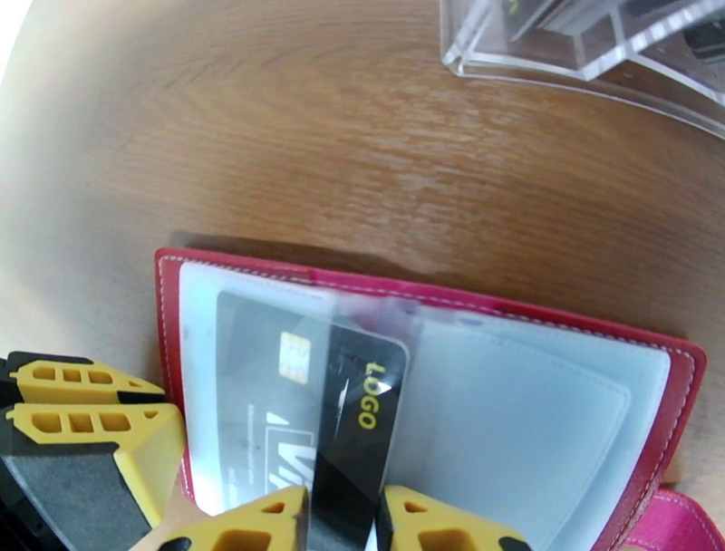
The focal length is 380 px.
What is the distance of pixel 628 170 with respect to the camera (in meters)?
0.064

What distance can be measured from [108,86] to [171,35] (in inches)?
1.77

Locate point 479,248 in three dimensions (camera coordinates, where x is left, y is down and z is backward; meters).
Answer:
(-0.027, -0.011, -0.081)

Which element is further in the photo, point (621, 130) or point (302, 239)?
point (302, 239)

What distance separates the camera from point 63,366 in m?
0.099

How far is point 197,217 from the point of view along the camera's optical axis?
0.109 meters

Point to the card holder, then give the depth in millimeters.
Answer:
(535, 435), 78 millimeters

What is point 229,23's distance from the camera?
9.4cm

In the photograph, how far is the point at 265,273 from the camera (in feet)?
0.322

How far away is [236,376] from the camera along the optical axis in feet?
0.341

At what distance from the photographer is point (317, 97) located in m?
0.088

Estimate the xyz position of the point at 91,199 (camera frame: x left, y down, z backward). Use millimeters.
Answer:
(117, -44, -132)

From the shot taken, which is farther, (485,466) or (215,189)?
(215,189)

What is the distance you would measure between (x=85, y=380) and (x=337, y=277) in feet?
0.300

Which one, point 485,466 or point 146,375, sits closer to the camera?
point 485,466

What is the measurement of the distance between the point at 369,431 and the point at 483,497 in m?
0.036

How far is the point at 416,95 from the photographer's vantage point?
0.261ft

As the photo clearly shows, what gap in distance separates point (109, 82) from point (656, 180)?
0.663 feet
